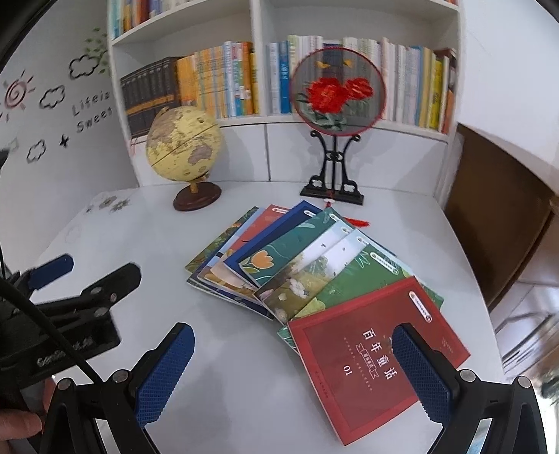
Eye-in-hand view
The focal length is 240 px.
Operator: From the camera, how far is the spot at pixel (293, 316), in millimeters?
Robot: roughly 281 millimeters
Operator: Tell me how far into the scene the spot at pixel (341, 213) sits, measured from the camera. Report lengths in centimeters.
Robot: roughly 51.6 centimeters
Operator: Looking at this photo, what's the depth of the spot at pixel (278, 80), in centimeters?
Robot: roughly 53.3 centimeters
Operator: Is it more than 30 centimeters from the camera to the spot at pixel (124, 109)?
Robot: yes
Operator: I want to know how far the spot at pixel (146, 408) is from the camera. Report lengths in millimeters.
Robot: roughly 53 millimeters
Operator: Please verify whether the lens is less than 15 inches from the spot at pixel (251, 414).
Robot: yes
